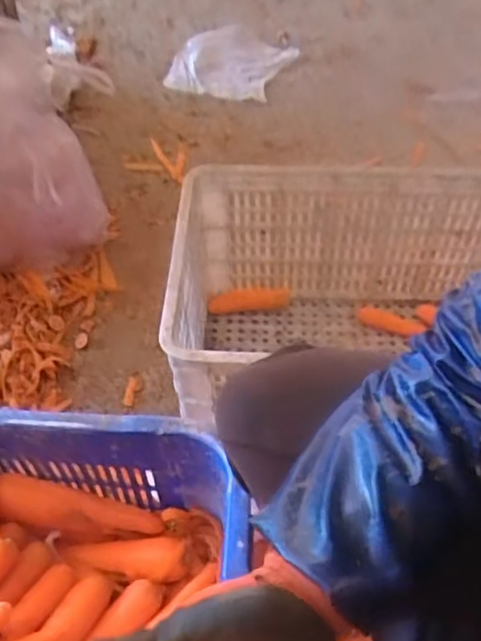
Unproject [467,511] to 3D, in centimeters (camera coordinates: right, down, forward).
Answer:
(13.8, 11.6, 37.0)

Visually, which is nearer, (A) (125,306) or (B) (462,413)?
(B) (462,413)

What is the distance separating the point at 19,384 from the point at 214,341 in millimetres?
334

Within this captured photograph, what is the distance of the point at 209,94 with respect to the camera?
5.734 ft

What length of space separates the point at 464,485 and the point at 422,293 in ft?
2.59

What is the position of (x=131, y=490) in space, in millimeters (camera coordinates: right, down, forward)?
(-130, 205, 742)

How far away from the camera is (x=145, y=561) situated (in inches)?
28.19

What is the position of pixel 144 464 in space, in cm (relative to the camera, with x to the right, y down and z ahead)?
(-10.5, 15.8, 68.3)

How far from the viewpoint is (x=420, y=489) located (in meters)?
0.35

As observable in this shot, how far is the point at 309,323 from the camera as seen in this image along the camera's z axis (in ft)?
3.69

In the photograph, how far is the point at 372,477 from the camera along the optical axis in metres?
0.35

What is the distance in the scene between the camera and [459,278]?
107.3 centimetres

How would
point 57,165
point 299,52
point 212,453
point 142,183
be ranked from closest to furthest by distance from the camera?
point 212,453
point 57,165
point 142,183
point 299,52

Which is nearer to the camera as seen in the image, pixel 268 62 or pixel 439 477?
pixel 439 477

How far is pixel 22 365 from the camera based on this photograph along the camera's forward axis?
3.441 ft

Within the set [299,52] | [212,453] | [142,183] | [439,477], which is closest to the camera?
[439,477]

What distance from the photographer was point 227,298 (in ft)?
3.70

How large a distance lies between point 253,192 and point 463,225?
33.3cm

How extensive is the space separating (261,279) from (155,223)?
0.33 metres

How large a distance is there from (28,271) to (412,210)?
27.22 inches

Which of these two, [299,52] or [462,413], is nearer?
[462,413]

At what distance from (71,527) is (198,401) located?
0.22m

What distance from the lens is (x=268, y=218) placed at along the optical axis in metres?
1.03
